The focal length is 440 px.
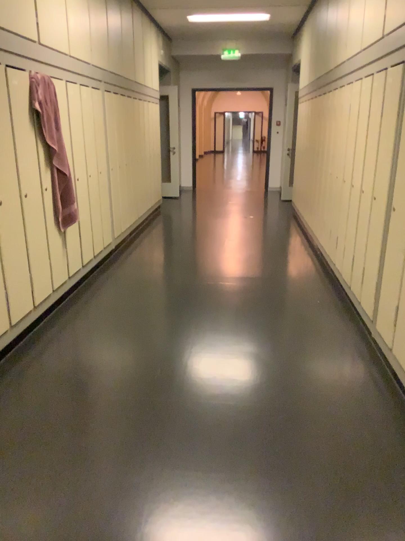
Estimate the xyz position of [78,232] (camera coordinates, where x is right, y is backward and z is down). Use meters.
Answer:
(-1.10, -3.93, -0.29)

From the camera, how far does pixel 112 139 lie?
16.1ft

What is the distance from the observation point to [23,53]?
2.90 metres

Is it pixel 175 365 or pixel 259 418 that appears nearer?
pixel 259 418

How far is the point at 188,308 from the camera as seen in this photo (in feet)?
11.8

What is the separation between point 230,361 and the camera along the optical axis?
280cm

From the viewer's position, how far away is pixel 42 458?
197cm

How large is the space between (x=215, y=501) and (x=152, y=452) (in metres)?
0.38

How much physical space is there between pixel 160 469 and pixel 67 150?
8.76 feet

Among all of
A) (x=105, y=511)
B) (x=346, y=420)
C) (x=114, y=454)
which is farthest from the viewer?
(x=346, y=420)

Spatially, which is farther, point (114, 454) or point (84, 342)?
point (84, 342)

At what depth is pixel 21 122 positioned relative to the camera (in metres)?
2.84

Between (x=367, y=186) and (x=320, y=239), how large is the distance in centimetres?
181

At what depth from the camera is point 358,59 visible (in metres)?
3.26

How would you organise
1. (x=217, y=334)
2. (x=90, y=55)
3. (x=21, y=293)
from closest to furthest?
(x=21, y=293) < (x=217, y=334) < (x=90, y=55)

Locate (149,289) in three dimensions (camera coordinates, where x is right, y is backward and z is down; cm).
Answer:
(-47, -401, 23)

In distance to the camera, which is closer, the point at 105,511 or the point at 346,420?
the point at 105,511

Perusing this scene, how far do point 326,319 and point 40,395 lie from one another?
2121 mm

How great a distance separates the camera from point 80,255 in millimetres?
4039

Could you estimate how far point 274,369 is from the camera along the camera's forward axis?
2.71 meters

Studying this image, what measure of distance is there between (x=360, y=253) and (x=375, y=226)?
0.36 metres

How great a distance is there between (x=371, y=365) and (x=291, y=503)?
1265 mm

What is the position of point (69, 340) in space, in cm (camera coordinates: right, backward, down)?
(-92, -307, 52)
